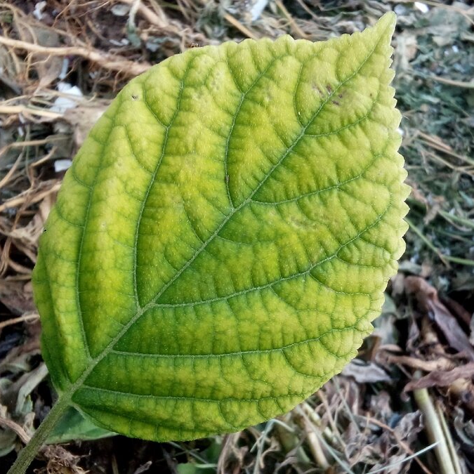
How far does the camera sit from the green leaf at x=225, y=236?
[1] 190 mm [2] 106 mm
1
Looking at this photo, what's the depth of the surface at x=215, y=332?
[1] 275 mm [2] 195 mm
2
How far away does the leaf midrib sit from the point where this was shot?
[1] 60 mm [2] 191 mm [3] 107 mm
2
